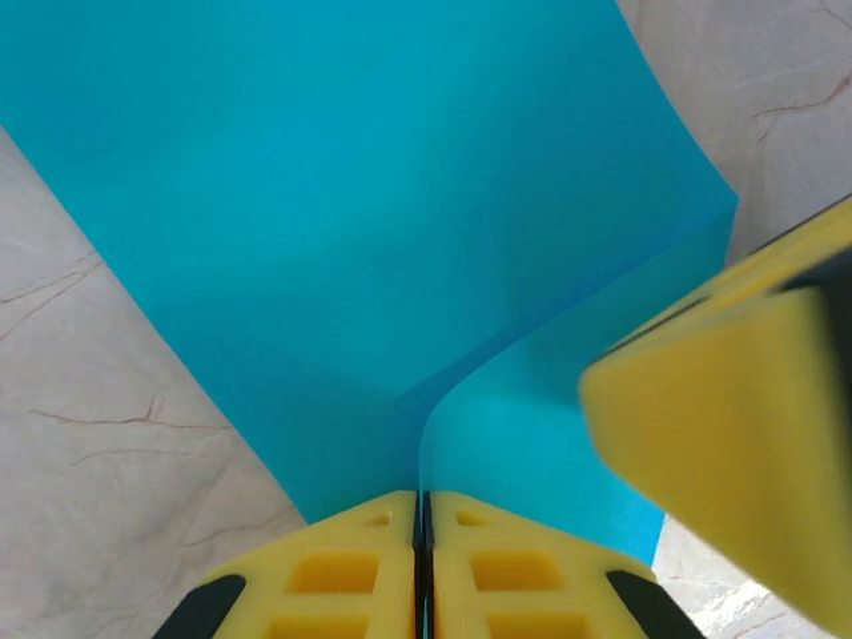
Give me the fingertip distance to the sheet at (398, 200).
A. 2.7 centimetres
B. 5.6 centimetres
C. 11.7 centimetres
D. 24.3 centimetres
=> B.
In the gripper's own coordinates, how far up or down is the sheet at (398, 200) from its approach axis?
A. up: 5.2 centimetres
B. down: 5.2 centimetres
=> A.
